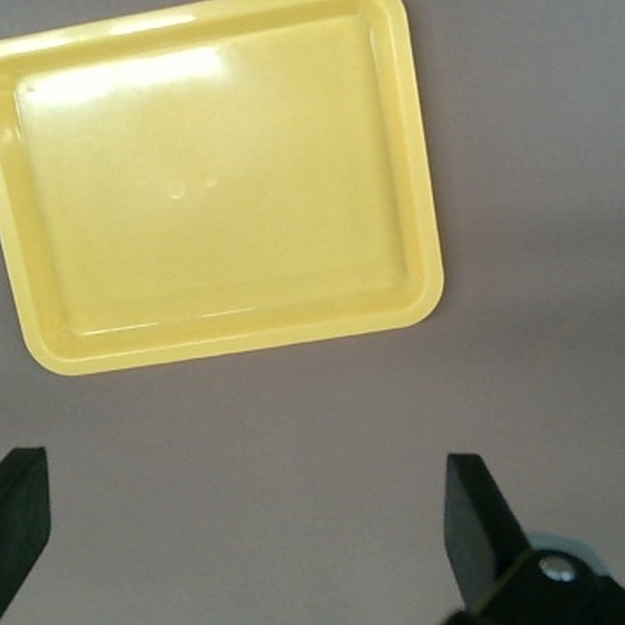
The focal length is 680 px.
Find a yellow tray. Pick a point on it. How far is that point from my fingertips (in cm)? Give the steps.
Where the fingertips would meet: pixel (253, 465), depth ≈ 16.4 cm
Yellow tray: pixel (208, 173), depth ≈ 53.7 cm
Forward = object depth − fingertip depth = 53.7 − 16.4 = 37.3 cm
Right of the fingertips ≈ -6.0 cm
Down from the fingertips ≈ -9.6 cm
Total distance = √(forward² + right² + down²) = √(37.3² + (-6.0)² + (-9.6)²) = 39.0 cm
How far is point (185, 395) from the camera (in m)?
0.56
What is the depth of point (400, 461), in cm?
56.3
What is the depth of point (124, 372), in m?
0.56
